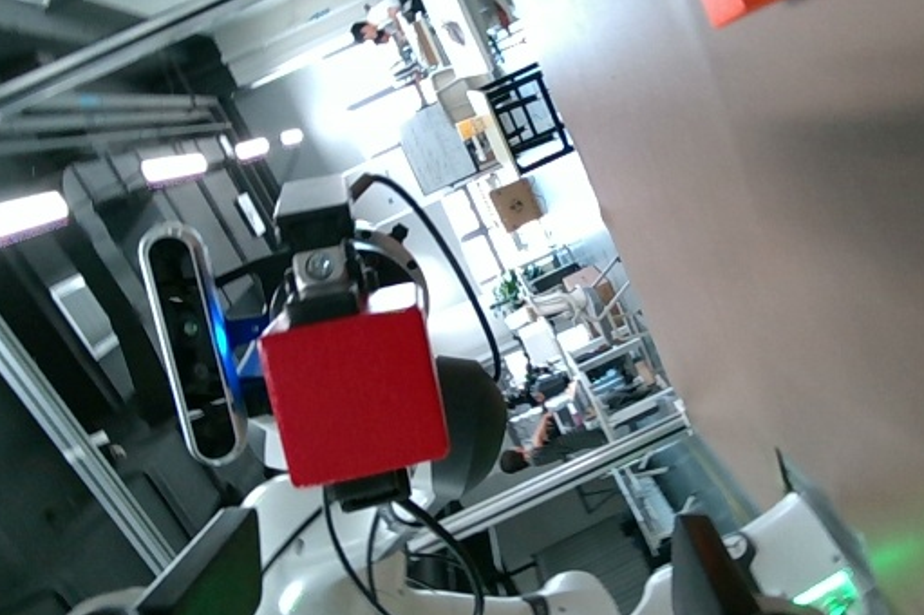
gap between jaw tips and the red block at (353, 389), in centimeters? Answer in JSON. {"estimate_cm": 10.0}
